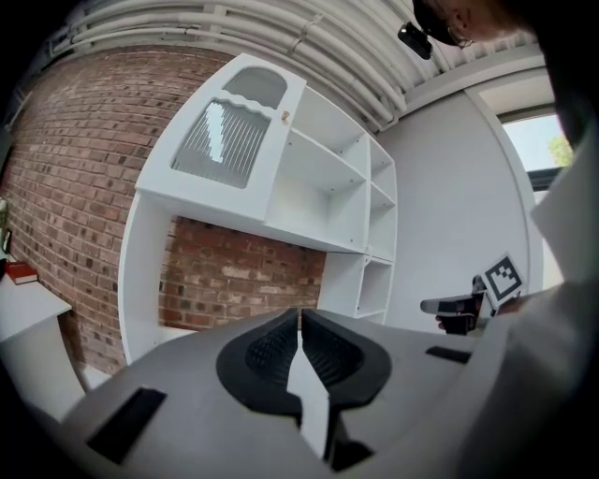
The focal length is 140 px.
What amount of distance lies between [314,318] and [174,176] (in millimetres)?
351

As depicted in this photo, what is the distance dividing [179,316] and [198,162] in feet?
1.97

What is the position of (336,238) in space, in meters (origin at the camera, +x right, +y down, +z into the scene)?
(0.177, -0.001, 0.652)

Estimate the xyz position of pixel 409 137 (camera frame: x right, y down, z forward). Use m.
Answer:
(1.015, -0.925, 0.933)

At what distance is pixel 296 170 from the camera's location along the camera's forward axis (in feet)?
1.96

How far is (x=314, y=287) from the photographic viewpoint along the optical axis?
77.0 cm

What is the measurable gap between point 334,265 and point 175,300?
0.72 meters

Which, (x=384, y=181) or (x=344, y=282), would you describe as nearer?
(x=344, y=282)

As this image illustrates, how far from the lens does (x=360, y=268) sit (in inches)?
20.47

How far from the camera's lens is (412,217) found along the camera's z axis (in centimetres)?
87.6

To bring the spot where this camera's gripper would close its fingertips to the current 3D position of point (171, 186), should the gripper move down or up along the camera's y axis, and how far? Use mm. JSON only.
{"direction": "up", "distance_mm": 159}

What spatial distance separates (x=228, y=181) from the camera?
284 millimetres

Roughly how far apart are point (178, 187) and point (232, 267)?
1.356 ft

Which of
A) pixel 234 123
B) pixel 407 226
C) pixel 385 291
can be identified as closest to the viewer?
pixel 234 123

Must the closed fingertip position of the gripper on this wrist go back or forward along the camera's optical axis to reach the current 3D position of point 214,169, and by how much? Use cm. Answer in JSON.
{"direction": "forward", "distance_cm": 15.9}

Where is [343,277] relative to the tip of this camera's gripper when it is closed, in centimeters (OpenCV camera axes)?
(18.6, 11.5, 47.2)

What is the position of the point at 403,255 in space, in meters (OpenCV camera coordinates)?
(0.759, 0.127, 0.882)

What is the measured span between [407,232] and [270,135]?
106.8cm

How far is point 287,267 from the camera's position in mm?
696

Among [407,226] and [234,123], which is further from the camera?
[407,226]

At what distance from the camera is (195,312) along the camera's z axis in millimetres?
475

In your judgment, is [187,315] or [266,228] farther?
[187,315]

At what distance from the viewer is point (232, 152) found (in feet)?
0.94

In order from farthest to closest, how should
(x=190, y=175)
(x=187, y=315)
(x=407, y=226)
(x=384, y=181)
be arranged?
1. (x=407, y=226)
2. (x=384, y=181)
3. (x=187, y=315)
4. (x=190, y=175)

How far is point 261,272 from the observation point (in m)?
0.63

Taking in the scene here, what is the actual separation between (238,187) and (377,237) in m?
0.76

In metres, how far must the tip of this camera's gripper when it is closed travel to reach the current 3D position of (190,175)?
0.33
